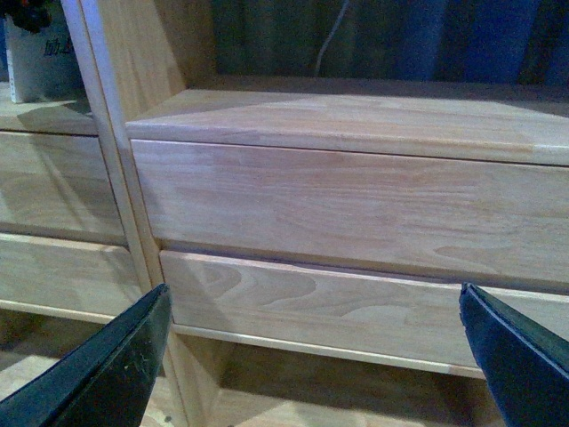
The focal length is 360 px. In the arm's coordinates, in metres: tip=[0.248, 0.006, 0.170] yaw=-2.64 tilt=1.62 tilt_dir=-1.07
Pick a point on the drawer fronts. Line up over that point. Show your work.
Drawer fronts: at (356, 197)
Going straight down, the gripper lands at: (311, 385)
Offset right in the picture ≈ 0.063 m
Offset up in the picture ≈ 0.260 m
Picture right, in the arm's axes = (cos(yaw), sin(yaw)) = (cos(-2.64), sin(-2.64)) = (-0.877, -0.481)
Picture up, in the arm's axes = (-sin(yaw), cos(yaw)) = (0.481, -0.877)
Move = offset right · picture right + offset up · picture up = 0.063 · (-0.877, -0.481) + 0.260 · (0.481, -0.877) = (0.070, -0.258) m
Target = tip + move = (0.248, 0.006) + (0.070, -0.258) = (0.318, -0.252) m
Distance to move = √(0.070² + (-0.258)²) = 0.267 m
Lined up already (within 0.02 m)? 0.267 ≥ 0.02, so no
